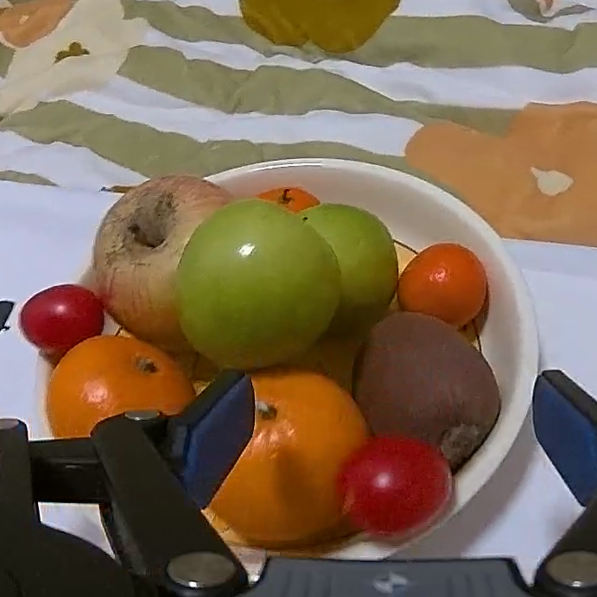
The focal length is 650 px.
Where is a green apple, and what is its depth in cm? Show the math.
Location: (255, 273)
Edge pixels: (217, 365), (293, 213)
Apparent size = √((293 - 217)² + (365 - 213)²) = 170 px
Real size ≈ 5.6 cm
Distance = focal length × real size / apparent size = 650 × 5.6 / 170 = 21.4 cm
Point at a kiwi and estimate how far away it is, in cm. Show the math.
Location: (422, 383)
Edge pixels: (358, 355), (497, 418)
Apparent size = √((497 - 358)² + (418 - 355)²) = 153 px
Real size ≈ 5.3 cm
Distance = focal length × real size / apparent size = 650 × 5.3 / 153 = 22.5 cm
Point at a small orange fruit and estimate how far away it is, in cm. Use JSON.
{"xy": [111, 375], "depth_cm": 20.4}
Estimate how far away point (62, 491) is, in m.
0.08
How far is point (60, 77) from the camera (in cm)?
82.1
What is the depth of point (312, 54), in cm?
81.5
